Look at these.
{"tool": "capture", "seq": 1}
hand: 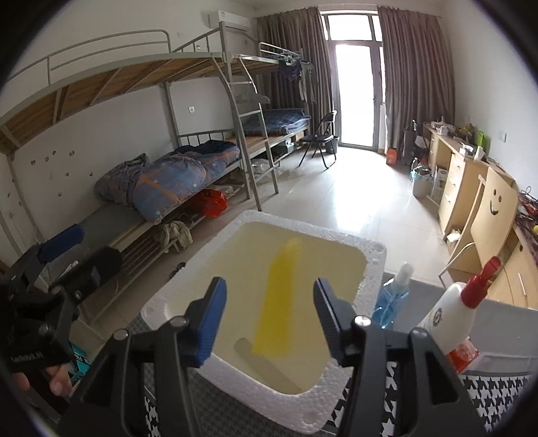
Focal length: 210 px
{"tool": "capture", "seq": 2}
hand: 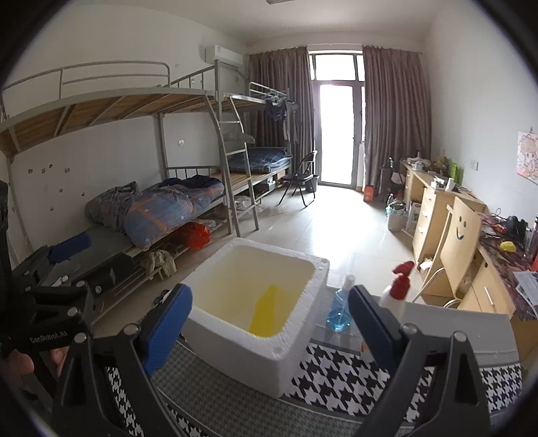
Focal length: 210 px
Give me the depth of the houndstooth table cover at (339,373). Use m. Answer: 0.27
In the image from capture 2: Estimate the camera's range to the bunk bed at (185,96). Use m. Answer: 1.38
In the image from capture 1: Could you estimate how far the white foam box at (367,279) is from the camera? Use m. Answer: 0.15
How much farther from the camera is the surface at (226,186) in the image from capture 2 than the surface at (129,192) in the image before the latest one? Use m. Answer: 0.71
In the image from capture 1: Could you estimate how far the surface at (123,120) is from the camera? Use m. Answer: 1.50
